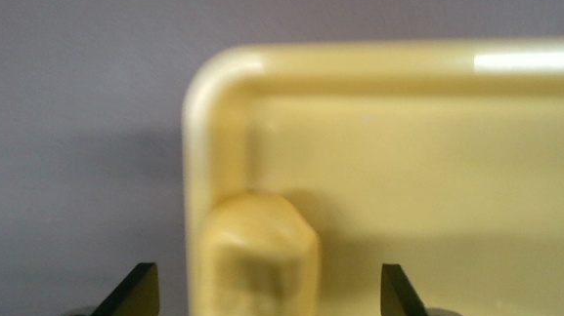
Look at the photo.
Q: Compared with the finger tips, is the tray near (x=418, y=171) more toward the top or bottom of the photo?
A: Top
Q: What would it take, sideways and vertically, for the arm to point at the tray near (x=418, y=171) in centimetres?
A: Right by 7.9 cm / up by 4.4 cm
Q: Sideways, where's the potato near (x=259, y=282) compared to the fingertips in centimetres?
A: Left by 0.7 cm
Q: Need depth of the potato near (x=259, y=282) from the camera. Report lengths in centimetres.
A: 19.0 cm
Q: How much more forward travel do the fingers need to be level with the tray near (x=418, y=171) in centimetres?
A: 4.7 cm
